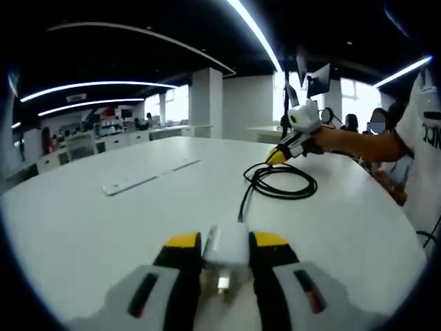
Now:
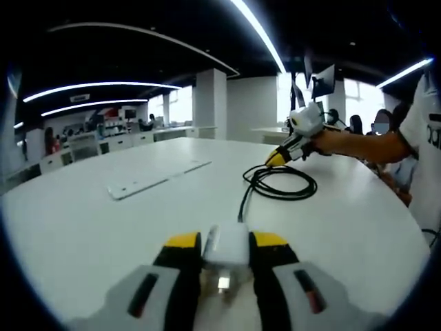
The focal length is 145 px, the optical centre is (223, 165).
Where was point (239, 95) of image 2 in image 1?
[235, 94]
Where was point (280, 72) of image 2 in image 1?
[276, 71]
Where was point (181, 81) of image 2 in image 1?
[177, 80]
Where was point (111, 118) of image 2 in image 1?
[107, 117]
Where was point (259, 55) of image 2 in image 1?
[255, 54]
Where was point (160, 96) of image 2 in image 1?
[157, 96]
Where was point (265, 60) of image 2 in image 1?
[261, 59]
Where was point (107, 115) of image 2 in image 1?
[104, 114]
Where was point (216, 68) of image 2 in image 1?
[212, 67]
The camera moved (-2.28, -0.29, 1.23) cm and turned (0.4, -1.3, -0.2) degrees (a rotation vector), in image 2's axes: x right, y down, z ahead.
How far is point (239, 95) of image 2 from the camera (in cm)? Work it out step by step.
In image 1: (235, 94)
Lens distortion: too large to triangulate
Depth by eye: about 475.9 cm
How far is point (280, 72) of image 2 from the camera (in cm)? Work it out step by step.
In image 1: (276, 71)
Lens distortion: too large to triangulate
Depth by eye: about 380.8 cm
